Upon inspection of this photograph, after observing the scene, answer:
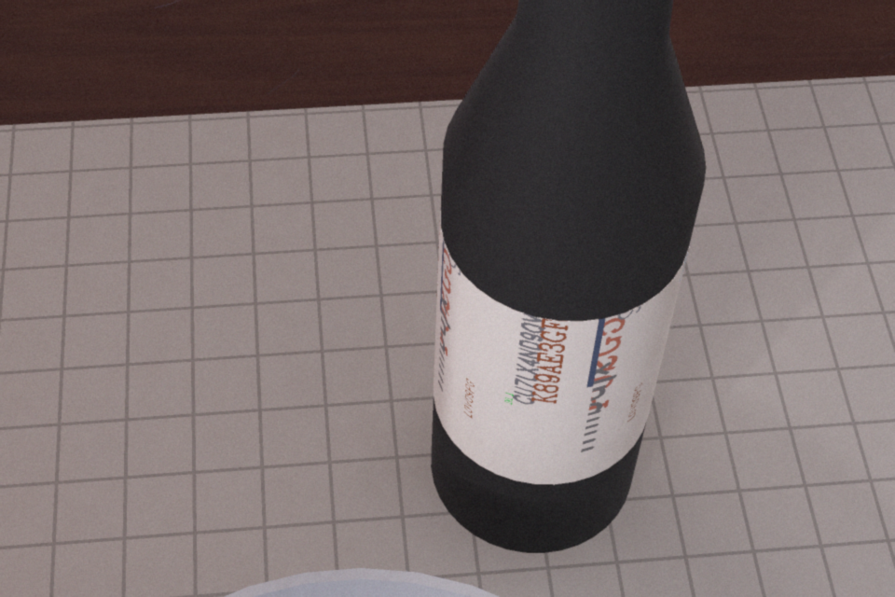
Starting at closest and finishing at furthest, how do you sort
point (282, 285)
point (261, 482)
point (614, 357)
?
point (614, 357)
point (261, 482)
point (282, 285)

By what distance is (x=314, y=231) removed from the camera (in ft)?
1.728

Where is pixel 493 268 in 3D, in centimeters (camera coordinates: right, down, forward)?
(1.0, -0.7, 36.1)

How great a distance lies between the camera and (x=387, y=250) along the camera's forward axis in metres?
0.523

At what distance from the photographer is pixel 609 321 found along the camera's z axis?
36.9 centimetres

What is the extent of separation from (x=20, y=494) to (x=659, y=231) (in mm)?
218

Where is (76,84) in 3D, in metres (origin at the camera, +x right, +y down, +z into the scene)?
(-0.202, -0.117, 0.878)

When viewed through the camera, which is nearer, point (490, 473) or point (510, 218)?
point (510, 218)

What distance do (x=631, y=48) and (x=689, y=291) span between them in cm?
20.8

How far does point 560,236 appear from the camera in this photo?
34.6cm

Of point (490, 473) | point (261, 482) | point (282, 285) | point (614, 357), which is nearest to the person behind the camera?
point (614, 357)

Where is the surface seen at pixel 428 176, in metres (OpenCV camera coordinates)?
(-0.006, -0.041, 0.542)

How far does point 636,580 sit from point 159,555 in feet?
0.444

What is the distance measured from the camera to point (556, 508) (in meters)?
0.439

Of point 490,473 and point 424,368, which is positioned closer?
point 490,473

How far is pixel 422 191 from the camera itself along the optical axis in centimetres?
53.8

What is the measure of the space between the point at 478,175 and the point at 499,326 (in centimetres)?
4.3

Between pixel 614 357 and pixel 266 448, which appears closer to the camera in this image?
pixel 614 357

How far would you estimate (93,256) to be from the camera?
1.699ft

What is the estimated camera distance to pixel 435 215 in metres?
0.532

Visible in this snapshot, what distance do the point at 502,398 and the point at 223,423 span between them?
11.7cm

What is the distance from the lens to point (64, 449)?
47.6 centimetres

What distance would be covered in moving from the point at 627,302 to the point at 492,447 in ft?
0.236
